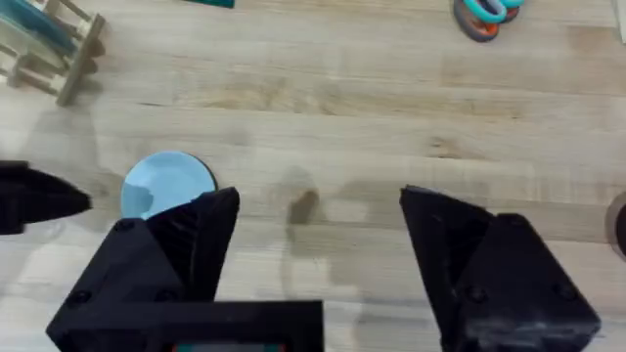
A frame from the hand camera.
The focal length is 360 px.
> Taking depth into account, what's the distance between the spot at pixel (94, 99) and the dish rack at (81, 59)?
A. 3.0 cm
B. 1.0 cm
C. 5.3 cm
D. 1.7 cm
C
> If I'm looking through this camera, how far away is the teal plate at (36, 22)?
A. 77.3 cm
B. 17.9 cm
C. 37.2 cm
C
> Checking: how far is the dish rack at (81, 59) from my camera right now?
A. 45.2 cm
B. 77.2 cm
A
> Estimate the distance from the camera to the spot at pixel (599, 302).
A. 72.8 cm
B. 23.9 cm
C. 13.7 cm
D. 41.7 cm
D
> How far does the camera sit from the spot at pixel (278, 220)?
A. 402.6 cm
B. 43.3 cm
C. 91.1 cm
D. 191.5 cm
B
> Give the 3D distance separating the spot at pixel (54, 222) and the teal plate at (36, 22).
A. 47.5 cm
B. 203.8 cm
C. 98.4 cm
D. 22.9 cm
D
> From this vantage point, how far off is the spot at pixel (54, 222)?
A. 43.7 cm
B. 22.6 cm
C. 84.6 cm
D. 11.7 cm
A
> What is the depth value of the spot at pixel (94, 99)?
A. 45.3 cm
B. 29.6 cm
A
